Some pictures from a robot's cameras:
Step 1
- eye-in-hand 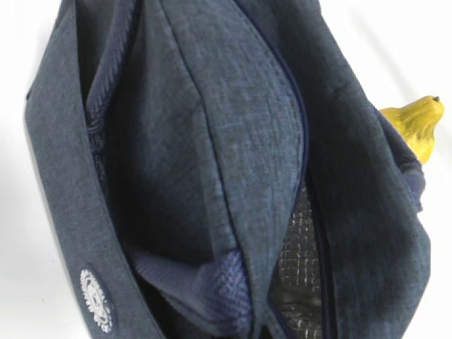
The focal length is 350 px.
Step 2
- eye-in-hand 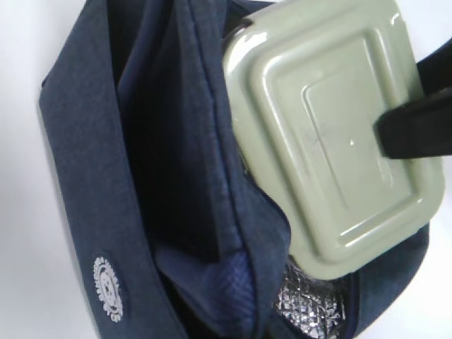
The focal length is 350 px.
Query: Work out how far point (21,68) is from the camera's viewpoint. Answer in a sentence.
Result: From the lens, point (21,68) is about 26.3 cm away.
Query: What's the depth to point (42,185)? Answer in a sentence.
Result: Point (42,185) appears at a camera distance of 24.9 cm.
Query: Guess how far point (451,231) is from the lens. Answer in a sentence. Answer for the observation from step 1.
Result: The camera sees point (451,231) at a depth of 38.6 cm.
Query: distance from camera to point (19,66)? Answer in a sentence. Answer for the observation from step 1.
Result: From the look of it, point (19,66) is 26.2 cm from the camera.
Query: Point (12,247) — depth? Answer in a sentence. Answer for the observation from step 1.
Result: Point (12,247) is at a depth of 23.2 cm.
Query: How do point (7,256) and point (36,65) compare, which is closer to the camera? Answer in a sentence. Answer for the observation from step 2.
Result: Depth-wise, of point (7,256) and point (36,65), the nearer is point (7,256).
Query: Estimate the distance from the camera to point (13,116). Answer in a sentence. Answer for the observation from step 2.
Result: Along the camera's viewing axis, point (13,116) is 25.3 cm out.
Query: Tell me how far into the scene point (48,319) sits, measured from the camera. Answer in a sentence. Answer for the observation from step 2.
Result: The distance from the camera to point (48,319) is 23.0 cm.
